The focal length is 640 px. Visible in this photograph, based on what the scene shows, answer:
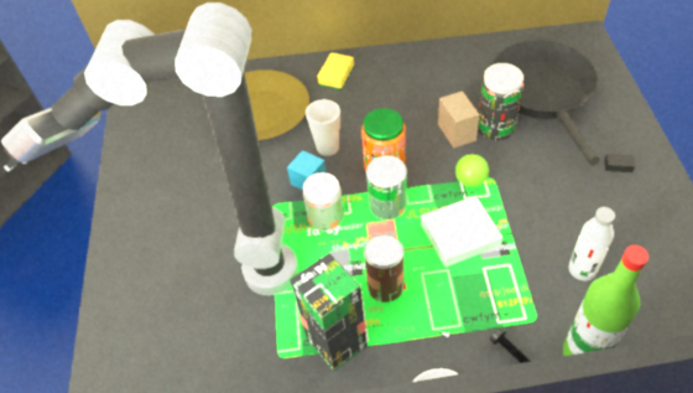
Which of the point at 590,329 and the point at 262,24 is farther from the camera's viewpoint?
the point at 262,24

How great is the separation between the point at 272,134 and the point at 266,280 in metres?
0.376

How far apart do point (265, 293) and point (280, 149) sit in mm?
361

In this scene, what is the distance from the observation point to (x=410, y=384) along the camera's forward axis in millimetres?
494

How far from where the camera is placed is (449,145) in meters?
1.362

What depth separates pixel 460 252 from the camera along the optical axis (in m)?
1.152

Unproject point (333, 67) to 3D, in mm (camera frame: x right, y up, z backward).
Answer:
(-28, 296, -1499)

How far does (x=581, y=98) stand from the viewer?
4.651 feet

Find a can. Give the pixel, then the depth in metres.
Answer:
[386,187], 1.166 metres

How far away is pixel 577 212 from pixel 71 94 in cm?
89.8

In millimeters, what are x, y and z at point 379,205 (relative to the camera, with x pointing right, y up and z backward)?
(63, -17, -1212)

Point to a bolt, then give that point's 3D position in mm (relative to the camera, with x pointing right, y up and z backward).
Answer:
(507, 345), at (270, -249, -1040)

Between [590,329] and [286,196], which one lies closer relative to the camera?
[590,329]

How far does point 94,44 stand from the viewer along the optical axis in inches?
59.38

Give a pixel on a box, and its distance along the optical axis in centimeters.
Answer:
[458,119], 129.9 centimeters

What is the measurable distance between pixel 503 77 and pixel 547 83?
0.806 feet

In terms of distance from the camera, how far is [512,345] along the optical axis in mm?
1041

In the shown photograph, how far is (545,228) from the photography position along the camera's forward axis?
3.963ft

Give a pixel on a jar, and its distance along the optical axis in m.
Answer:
[323, 201], 1.170 m

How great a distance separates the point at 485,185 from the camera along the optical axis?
1283 millimetres
